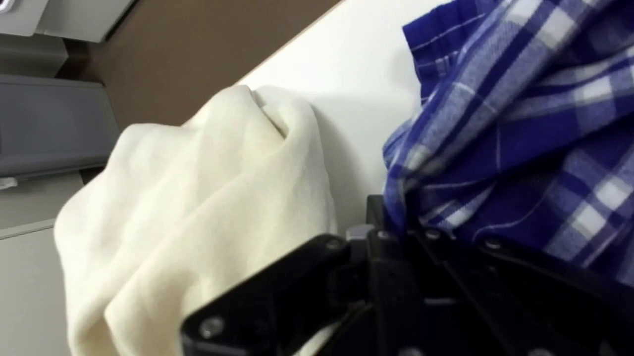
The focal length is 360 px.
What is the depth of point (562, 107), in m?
0.164
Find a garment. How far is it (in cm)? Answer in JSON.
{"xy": [177, 238], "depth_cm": 19.8}
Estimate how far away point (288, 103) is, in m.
0.274
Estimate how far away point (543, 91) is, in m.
0.167
